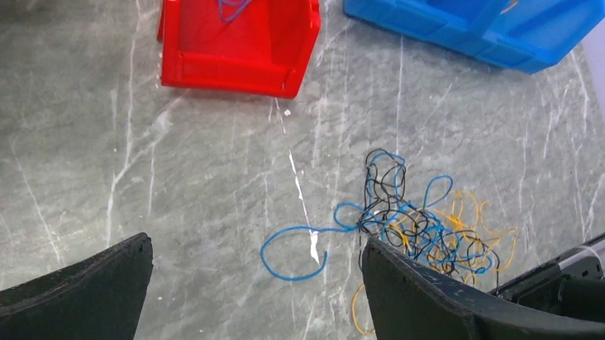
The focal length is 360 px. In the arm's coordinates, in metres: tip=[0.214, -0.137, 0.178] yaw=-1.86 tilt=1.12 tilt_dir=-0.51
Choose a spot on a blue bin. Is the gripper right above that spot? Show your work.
Blue bin: pixel (461, 22)
Where the gripper would land: (184, 253)
Gap right in the image: about 0.276 m
Gap up in the image: about 0.257 m
Image right, in the arm's axes = (cos(yaw), sin(yaw)) = (cos(-1.86), sin(-1.86)) = (-0.285, -0.958)
Image up, in the arm's axes = (-sin(yaw), cos(yaw)) = (0.958, -0.285)
Move = gap right * image right + gap up * image up = 0.276 * (-0.285, -0.958) + 0.257 * (0.958, -0.285) = (0.168, -0.338) m
Target = tip + move = (0.214, -0.137) + (0.168, -0.338) = (0.382, -0.475) m
Length of the move = sqrt(0.168^2 + (-0.338)^2) = 0.377 m
Lined up (within 0.02 m)? 0.377 >= 0.02, so no
